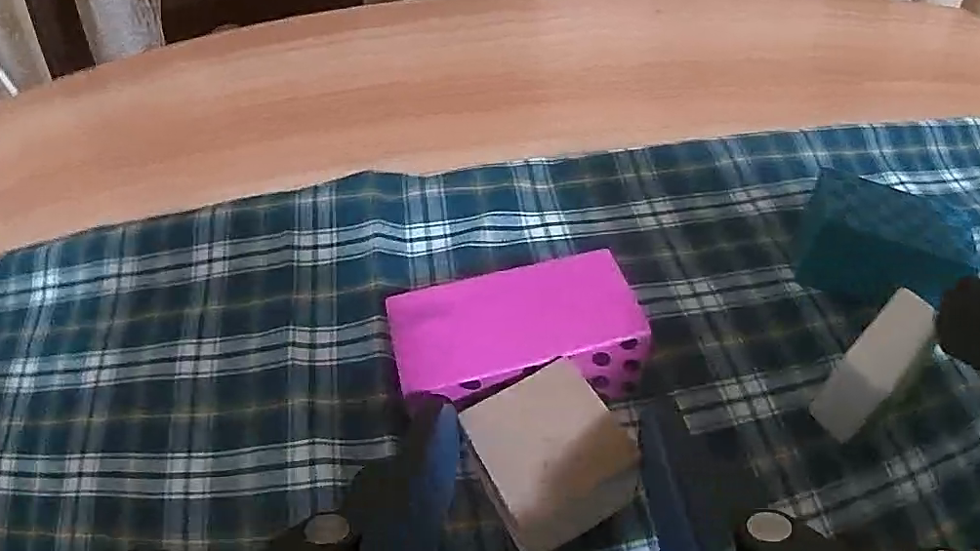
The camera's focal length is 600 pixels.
Sliding a ruler held flat across the picture from its bottom edge upward, which of the magenta block @ (516, 338) or the tan wooden block @ (551, 470) does the ruler reach first?
=> the tan wooden block
If pixel rows were numbered from the bottom of the photo upward, which of the magenta block @ (516, 338) or the tan wooden block @ (551, 470) would sit on a higher-numbered row?
=> the magenta block
